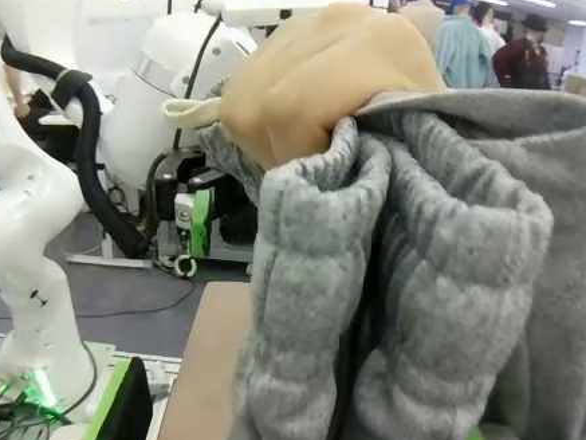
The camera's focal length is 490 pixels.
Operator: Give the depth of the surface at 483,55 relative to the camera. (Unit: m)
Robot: Maybe 3.603 m.
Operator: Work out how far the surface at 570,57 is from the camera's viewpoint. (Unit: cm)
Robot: 550.6 cm.
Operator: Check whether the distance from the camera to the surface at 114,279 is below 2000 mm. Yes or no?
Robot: No.
